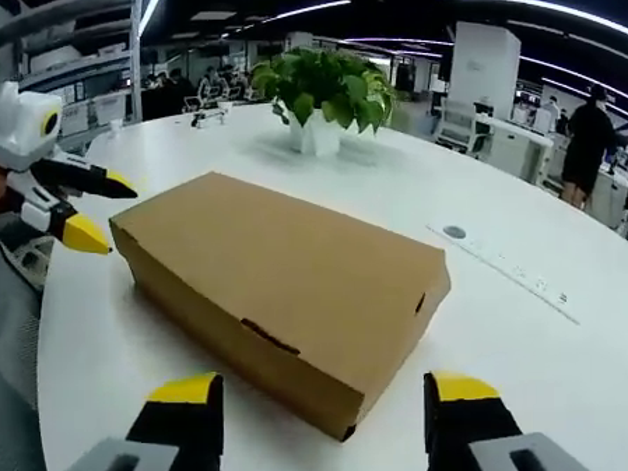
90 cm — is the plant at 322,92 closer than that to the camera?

yes

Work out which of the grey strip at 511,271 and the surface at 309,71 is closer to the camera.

the grey strip at 511,271

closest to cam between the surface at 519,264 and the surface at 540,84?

the surface at 519,264

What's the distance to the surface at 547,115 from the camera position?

356.6 cm

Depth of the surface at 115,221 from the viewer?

25.4 cm

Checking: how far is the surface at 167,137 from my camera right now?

99.4 cm

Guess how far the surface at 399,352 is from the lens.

15.2 cm

